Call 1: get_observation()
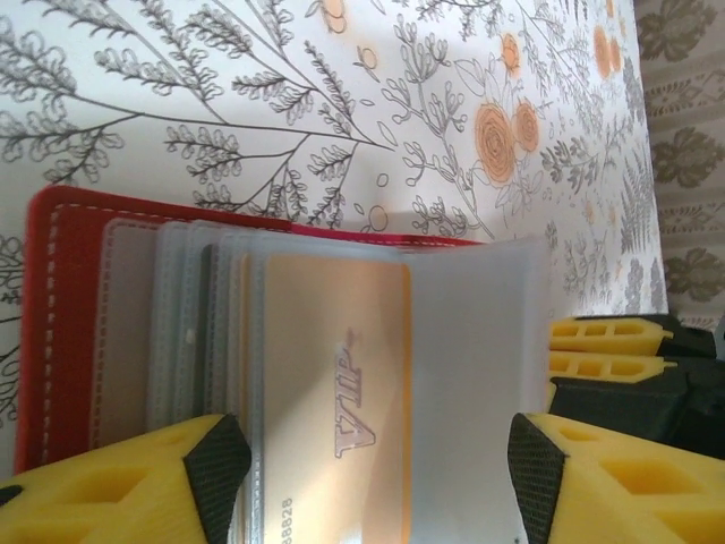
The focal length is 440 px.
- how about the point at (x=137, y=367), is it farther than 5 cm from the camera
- yes
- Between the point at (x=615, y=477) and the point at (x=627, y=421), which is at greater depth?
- The point at (x=627, y=421) is further away.
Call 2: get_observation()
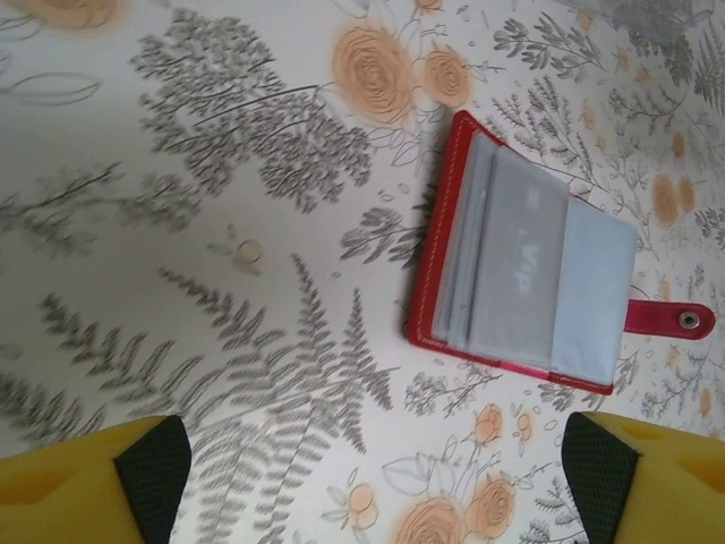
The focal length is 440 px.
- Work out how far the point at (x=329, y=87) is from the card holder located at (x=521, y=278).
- roughly 12.0 cm
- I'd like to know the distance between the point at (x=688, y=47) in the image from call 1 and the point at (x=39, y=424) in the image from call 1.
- About 62.5 cm apart.
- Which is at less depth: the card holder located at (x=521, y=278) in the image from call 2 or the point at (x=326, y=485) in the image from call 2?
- The point at (x=326, y=485) in the image from call 2 is closer to the camera.
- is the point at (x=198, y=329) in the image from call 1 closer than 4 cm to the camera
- no
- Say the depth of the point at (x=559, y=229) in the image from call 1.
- Approximately 26.9 cm.
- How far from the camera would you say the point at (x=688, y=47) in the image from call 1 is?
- The camera is 47.1 cm from the point at (x=688, y=47) in the image from call 1.
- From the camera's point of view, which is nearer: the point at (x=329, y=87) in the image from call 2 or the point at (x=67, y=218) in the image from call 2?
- The nearer one is the point at (x=67, y=218) in the image from call 2.
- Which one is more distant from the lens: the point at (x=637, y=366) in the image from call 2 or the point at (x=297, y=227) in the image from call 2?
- The point at (x=637, y=366) in the image from call 2 is the more distant one.
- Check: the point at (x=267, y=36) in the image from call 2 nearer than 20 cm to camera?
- yes
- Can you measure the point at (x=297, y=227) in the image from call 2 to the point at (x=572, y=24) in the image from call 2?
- About 22.9 cm apart.
